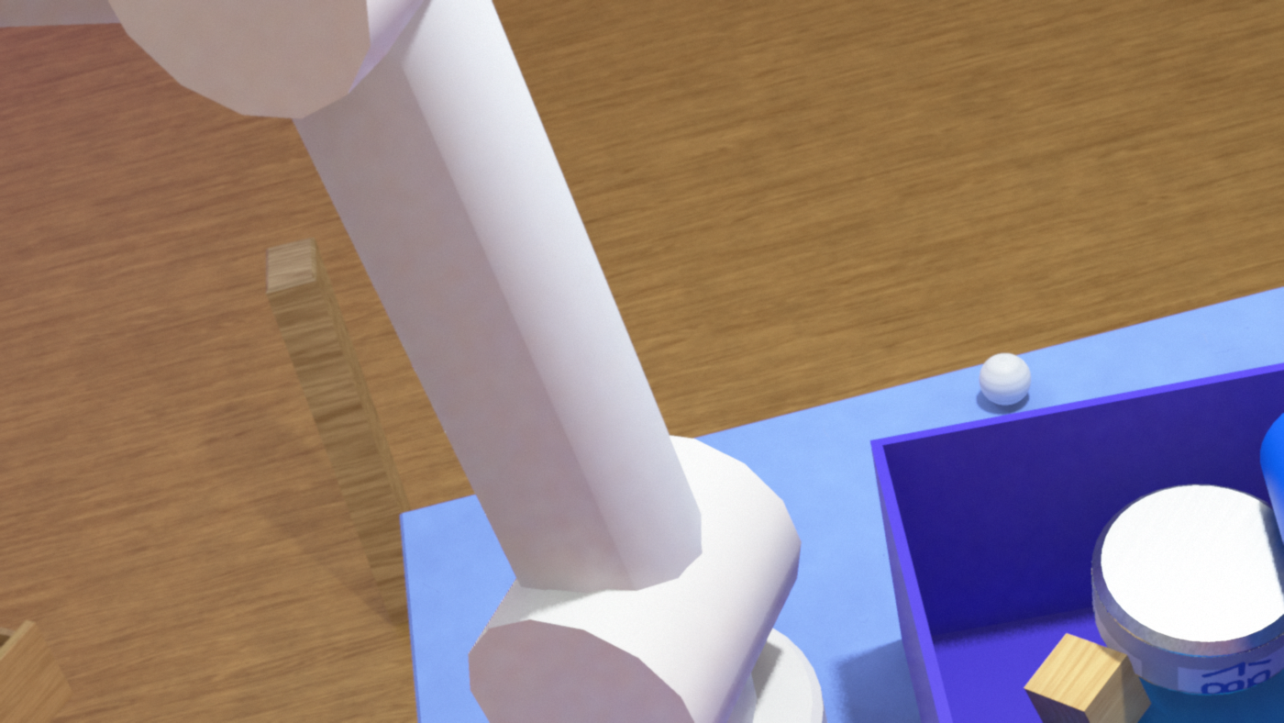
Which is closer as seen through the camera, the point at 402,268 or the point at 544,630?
the point at 402,268

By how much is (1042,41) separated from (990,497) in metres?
2.454

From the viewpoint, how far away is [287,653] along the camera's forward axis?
233.4 centimetres

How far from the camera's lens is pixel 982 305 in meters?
2.619

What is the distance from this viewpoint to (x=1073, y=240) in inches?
106.13

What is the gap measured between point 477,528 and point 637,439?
304 mm

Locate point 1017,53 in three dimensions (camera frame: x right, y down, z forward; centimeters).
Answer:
(61.6, -50.5, 313.8)

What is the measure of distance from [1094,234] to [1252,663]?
2023mm

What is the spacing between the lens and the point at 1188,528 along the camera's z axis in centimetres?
77.0

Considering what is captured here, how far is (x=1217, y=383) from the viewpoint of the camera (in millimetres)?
795

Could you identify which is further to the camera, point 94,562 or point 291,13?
point 94,562

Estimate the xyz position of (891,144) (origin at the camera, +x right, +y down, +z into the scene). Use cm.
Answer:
(39.1, -33.9, 299.1)

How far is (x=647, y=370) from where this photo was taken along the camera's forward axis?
264.9 cm

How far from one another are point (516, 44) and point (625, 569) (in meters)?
2.876

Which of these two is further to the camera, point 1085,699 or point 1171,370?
point 1171,370

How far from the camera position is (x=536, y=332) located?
670 millimetres

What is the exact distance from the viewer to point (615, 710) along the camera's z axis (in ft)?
2.422
